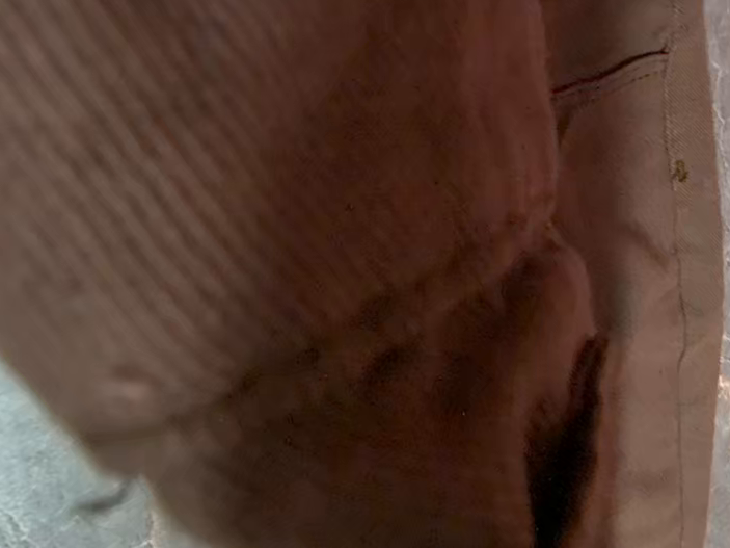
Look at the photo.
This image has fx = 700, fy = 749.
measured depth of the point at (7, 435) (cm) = 28.6
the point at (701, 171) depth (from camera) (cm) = 32.6
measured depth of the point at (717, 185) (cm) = 33.5
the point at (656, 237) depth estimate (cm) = 33.4
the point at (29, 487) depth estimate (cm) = 29.9
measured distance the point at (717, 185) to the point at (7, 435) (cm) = 32.1
